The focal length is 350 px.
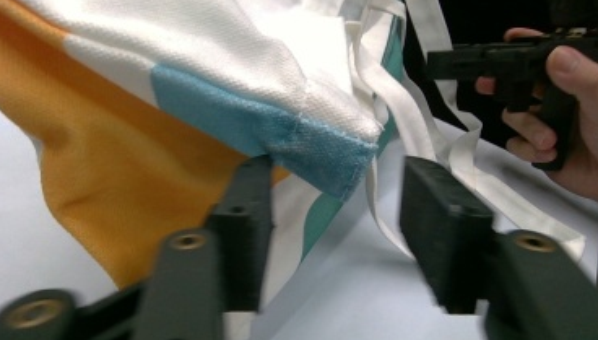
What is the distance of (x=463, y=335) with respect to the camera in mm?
184

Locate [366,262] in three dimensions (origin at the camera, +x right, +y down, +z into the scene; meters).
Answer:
(0.041, 0.056, 0.213)

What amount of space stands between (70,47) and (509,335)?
11.3cm

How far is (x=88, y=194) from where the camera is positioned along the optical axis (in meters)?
0.112

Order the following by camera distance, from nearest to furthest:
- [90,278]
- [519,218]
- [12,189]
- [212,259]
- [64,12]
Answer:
1. [212,259]
2. [64,12]
3. [90,278]
4. [12,189]
5. [519,218]

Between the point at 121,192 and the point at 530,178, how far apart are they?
0.352 m

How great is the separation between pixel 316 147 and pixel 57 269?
15.2 cm

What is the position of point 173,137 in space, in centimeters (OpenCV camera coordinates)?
(-4.0, -1.0, 11.3)

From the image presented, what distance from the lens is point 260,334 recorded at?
0.538 ft

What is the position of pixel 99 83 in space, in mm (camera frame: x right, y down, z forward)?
(-53, -23, 94)

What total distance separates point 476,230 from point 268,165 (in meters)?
0.054

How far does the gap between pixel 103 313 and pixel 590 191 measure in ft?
1.183

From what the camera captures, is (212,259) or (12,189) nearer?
(212,259)

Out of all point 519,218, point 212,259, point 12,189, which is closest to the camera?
point 212,259

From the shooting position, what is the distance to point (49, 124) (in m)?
0.091

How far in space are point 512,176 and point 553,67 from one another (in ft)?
0.386

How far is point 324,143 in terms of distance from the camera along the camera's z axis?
0.317 ft

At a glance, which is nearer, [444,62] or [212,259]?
[212,259]

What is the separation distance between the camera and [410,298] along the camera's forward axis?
197 mm

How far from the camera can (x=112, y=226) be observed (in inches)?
4.29

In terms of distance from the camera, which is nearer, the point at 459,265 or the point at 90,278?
the point at 459,265

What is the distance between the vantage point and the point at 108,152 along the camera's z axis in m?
0.115

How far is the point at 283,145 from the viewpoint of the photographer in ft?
0.324
